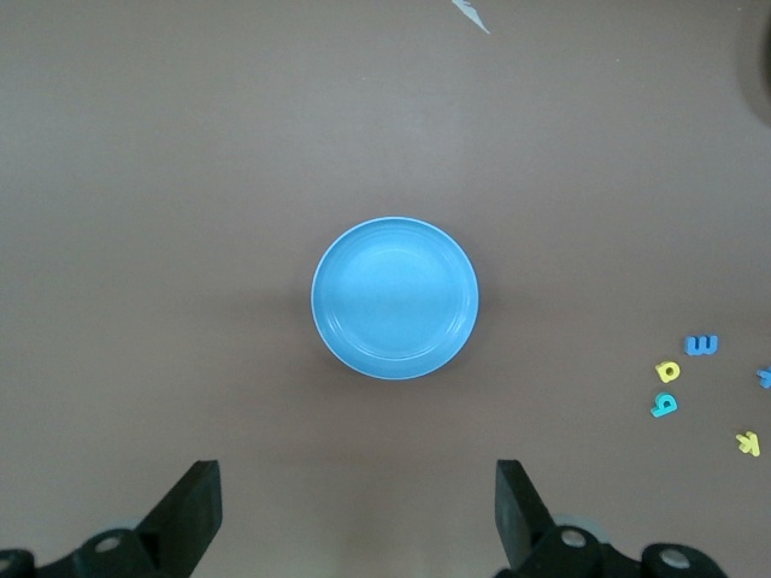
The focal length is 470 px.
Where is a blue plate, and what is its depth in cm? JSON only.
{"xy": [394, 294], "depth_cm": 57.0}
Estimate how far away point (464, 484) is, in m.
0.624
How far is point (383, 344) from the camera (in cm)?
58.1
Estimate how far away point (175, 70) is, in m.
0.526
